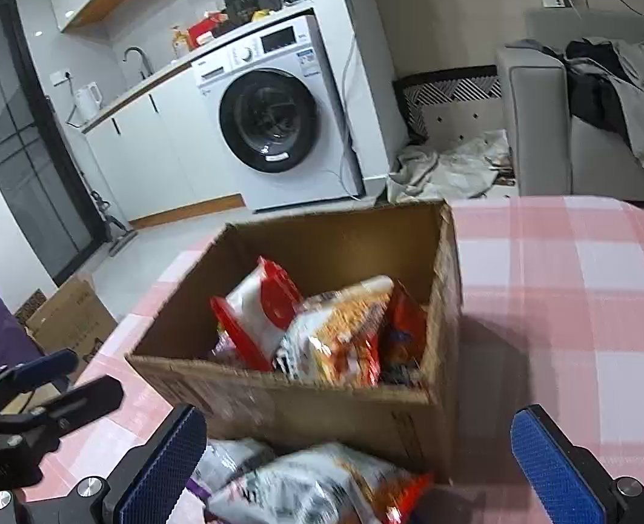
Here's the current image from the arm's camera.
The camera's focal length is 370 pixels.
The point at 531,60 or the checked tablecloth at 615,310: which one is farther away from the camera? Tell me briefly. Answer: The point at 531,60 is the more distant one.
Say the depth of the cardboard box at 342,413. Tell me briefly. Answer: The depth is 7.1 inches.
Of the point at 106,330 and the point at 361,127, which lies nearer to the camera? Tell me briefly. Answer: The point at 106,330 is nearer.
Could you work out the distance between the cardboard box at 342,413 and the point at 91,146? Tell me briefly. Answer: I get 120.5 inches.
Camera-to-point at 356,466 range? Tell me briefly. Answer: It's 6.8 inches away.
